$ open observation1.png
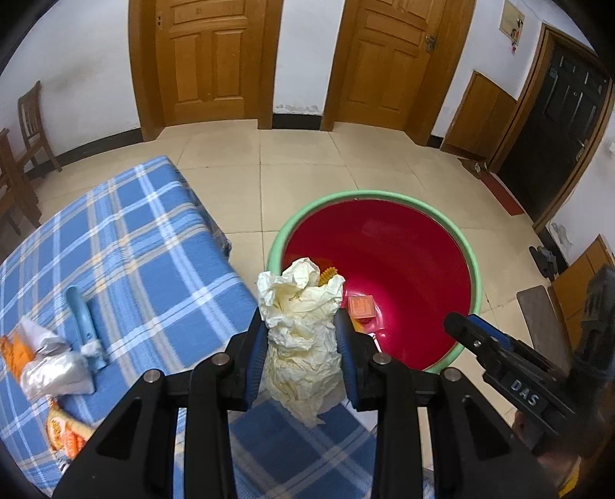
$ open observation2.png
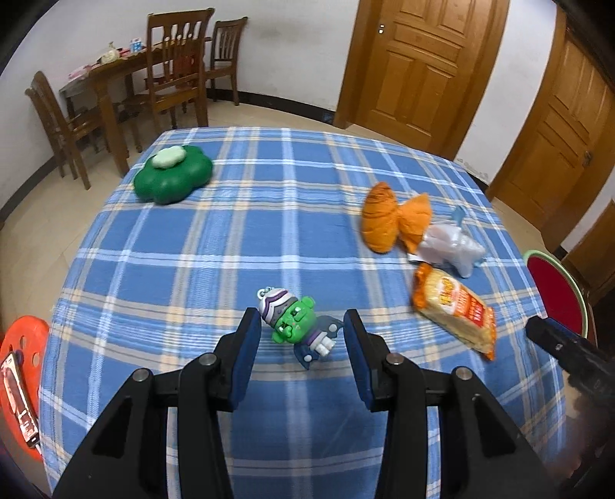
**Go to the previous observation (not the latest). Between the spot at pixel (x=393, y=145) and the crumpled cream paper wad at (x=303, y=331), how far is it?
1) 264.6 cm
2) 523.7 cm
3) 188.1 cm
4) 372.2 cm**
3

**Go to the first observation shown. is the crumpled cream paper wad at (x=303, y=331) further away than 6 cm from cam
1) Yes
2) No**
1

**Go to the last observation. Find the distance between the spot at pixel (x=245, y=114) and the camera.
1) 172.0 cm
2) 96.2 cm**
1

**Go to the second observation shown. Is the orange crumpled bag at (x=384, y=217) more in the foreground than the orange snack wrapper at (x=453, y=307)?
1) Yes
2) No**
2

